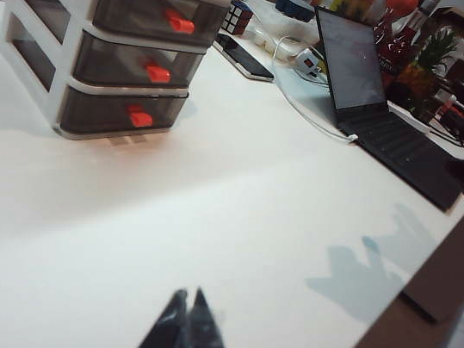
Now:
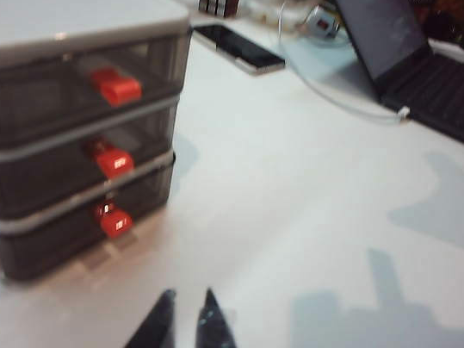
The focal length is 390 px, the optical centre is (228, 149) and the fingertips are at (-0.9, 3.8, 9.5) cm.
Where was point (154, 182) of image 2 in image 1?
[167, 109]
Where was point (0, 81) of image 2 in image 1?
out of view
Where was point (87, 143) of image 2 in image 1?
[143, 57]
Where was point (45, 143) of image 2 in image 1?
[127, 39]
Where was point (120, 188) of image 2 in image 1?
[151, 96]
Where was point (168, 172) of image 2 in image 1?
[179, 104]
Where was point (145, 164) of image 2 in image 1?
[170, 89]
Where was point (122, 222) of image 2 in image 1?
[147, 119]
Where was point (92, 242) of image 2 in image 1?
[118, 129]
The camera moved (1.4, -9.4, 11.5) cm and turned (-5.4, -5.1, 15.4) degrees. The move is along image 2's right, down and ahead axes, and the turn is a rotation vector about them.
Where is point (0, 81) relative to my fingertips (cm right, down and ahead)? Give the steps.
Same point in image 1: out of view, so can't triangulate
Estimated depth ≈ 16.9 cm
Right of the camera = (x − centre x) × depth ÷ focal length = (0 − 228) × 16.9 ÷ 390 = -9.9 cm
Down from the camera = (y − centre y) × depth ÷ focal length = (81 − 149) × 16.9 ÷ 390 = -2.9 cm
Offset = (right, down, depth) − fingertips = (-9.9, -2.9, 16.9) − (-0.9, 3.8, 9.5) = (-9.0, -6.7, 7.4) cm
Would the fingertips close on that exact spot? no
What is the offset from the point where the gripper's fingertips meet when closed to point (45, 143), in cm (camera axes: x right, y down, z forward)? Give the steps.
Same point in image 1: (127, 39)
Lens distortion: small
Corrected for the turn = (127, 39) rotated by (5.4, 5.1, -15.4) degrees = (130, 28)
Parallax in y = 28 − 143 = -115 px
Pixels from centre = 28 − 149 = -121 px
Depth = (focal length × move down − pixels from centre × move ahead) ÷ parallax = (390 × (-9.4) − (-121) × 11.5) ÷ (-115) = (-3666 − (-1391.5)) ÷ (-115) = -2274.5 ÷ (-115) = 19.8 cm
Right of the camera = (x − centre x) × depth ÷ focal length = (45 − 228) × 19.8 ÷ 390 = -9.3 cm
Down from the camera = (y − centre y) × depth ÷ focal length = (143 − 149) × 19.8 ÷ 390 = -0.3 cm
Offset = (right, down, depth) − fingertips = (-9.3, -0.3, 19.8) − (-0.9, 3.8, 9.5) = (-8.4, -4.1, 10.3) cm
Would the fingertips close on that exact spot? no
